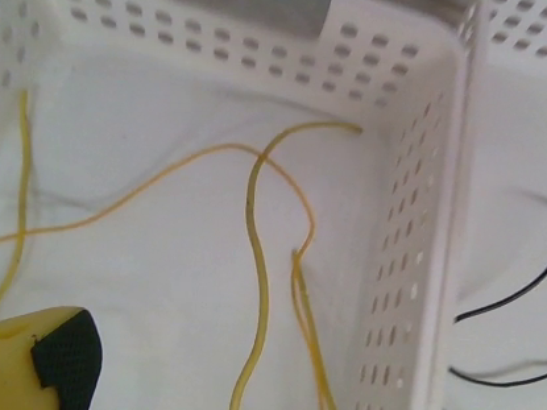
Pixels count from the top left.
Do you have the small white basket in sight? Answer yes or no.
Yes.
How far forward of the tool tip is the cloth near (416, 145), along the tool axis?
No cloth visible.
